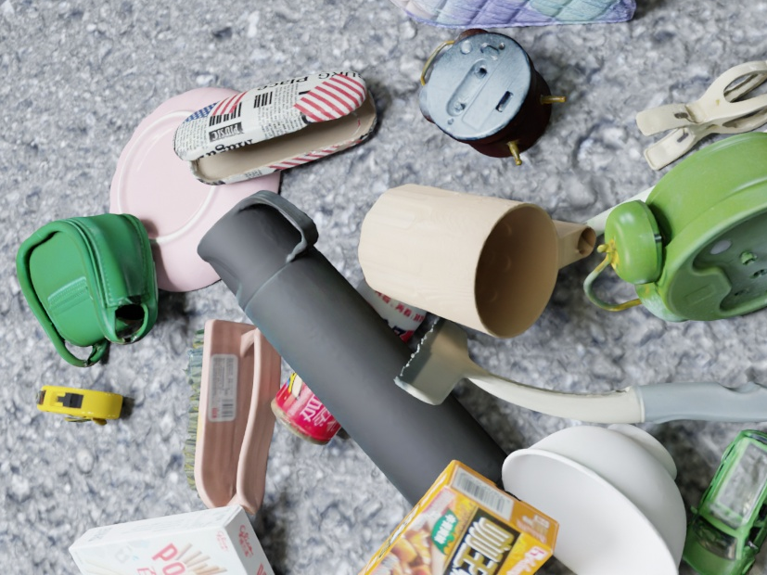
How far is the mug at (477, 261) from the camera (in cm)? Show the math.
Edge pixels: (366, 213), (554, 286)
Real span across the line of sight ≈ 13.3 cm
Span in the image = √((554 - 366)² + (286 - 213)²) = 202 px
Focal length ≈ 850 px
Distance from the camera = focal length · real span / span in the image = 850 · 13.3 / 202 = 56.0 cm
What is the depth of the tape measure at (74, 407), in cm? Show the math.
Edge pixels: (37, 400), (121, 410)
Real span across the line of sight ≈ 7.3 cm
Span in the image = √((121 - 37)² + (410 - 400)²) = 85 px
Distance from the camera = focal length · real span / span in the image = 850 · 7.3 / 85 = 73.0 cm
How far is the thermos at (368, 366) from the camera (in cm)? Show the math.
Edge pixels: (256, 192), (496, 482)
Real span across the line of sight ≈ 24.4 cm
Span in the image = √((496 - 256)² + (482 - 192)²) = 376 px
Distance from the camera = focal length · real span / span in the image = 850 · 24.4 / 376 = 55.2 cm
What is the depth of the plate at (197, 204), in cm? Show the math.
Edge pixels: (129, 139), (219, 279)
Real span across the line of sight ≈ 14.8 cm
Span in the image = √((219 - 129)² + (279 - 139)²) = 166 px
Distance from the camera = focal length · real span / span in the image = 850 · 14.8 / 166 = 75.8 cm
